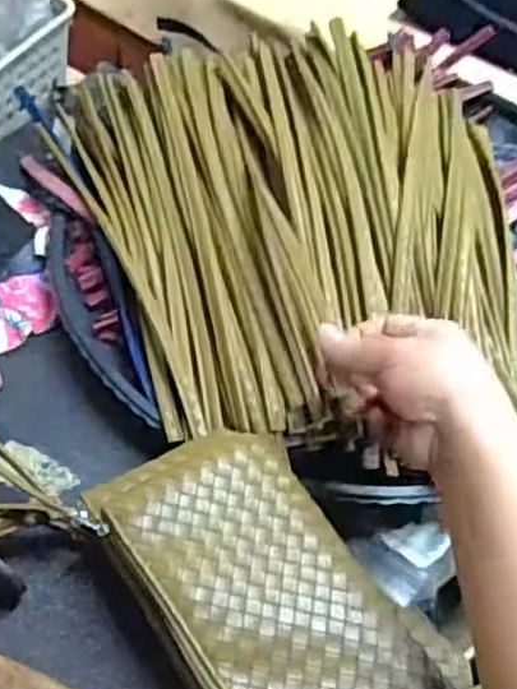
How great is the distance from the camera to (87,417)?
0.567 metres

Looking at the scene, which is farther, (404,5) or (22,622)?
(404,5)

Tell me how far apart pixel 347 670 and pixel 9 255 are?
41.1cm

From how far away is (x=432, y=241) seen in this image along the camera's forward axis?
576 mm

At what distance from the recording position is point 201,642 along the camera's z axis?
0.387 m

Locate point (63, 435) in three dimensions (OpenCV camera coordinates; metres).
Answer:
(-0.135, 0.064, 0.554)

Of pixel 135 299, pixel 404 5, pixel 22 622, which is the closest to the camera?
pixel 22 622

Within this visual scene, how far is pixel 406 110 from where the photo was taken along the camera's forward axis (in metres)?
0.663

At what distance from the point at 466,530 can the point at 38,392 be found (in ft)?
1.071

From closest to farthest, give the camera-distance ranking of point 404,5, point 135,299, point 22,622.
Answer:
point 22,622, point 135,299, point 404,5

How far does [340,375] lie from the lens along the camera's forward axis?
0.451 m

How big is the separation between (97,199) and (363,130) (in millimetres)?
197

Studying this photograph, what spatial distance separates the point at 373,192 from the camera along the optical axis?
59.9 cm

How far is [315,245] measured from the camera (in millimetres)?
574

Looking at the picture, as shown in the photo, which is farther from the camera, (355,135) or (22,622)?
(355,135)

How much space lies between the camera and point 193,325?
22.05 inches

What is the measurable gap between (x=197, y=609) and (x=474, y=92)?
550mm

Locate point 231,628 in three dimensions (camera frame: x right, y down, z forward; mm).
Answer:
(-13, 143, 391)

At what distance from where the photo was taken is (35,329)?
23.87 inches

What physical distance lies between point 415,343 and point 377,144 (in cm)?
24.3

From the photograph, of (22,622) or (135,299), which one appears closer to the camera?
(22,622)

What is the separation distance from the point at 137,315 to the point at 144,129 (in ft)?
0.539

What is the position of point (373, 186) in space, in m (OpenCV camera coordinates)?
(0.076, -0.100, 0.601)
